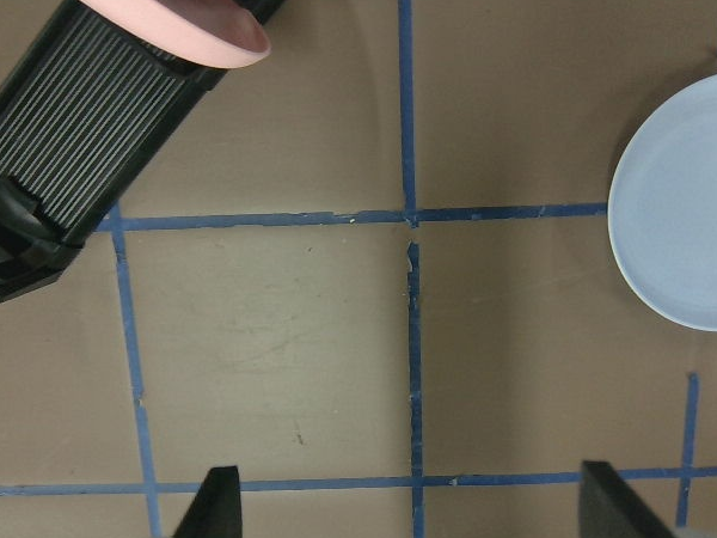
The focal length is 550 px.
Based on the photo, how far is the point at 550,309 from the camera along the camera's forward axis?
46.3 centimetres

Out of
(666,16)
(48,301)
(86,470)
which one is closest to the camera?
(666,16)

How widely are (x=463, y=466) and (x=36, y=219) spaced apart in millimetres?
408

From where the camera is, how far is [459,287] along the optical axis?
45.9 centimetres

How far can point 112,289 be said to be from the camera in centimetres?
46.0

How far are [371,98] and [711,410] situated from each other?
1.300 ft

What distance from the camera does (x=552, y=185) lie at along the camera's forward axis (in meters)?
0.443

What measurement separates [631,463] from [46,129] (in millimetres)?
557

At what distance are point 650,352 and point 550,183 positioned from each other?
171 millimetres

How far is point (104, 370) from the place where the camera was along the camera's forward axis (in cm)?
47.4

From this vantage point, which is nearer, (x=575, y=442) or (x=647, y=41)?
(x=647, y=41)

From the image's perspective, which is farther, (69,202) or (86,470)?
(86,470)

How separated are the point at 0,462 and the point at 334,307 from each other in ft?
1.087

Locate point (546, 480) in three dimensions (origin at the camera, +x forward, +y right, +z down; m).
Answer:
(0.492, 0.169, 0.189)

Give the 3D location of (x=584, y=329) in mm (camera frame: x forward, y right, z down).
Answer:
(466, 191, 51)

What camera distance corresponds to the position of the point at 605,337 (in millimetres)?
467

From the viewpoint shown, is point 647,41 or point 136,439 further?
point 136,439

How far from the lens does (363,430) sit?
48.4 cm

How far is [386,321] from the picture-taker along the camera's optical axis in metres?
0.465

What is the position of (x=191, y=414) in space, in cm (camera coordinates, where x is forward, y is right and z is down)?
(48.2, -14.5, 12.7)

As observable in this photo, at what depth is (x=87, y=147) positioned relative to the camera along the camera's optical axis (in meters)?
0.422

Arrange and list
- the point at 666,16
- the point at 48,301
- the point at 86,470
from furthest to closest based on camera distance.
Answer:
1. the point at 86,470
2. the point at 48,301
3. the point at 666,16

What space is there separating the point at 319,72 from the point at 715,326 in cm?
37.3
